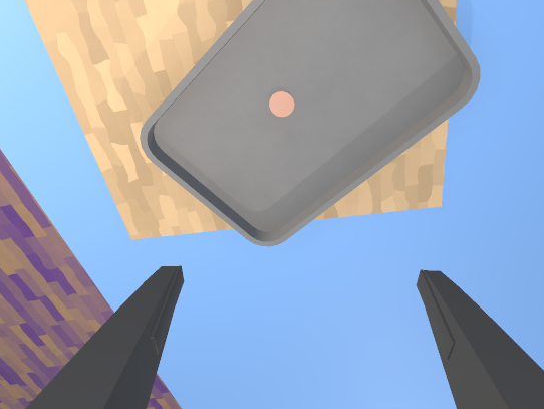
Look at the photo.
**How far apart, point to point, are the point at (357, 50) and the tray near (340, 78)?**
24 millimetres

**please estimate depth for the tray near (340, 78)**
285 millimetres

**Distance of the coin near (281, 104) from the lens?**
297 millimetres

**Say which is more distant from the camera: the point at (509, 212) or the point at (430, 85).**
The point at (509, 212)

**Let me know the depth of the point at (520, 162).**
317 millimetres

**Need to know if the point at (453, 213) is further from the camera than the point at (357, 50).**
Yes

